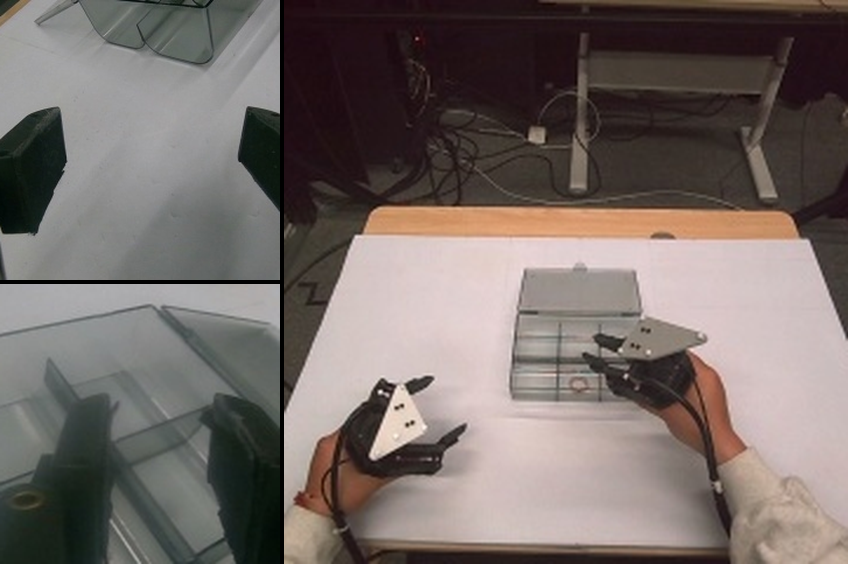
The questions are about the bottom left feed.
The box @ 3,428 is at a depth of 21.3cm.
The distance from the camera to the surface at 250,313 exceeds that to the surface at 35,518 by 27.5cm.
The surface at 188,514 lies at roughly 20.2cm from the camera.
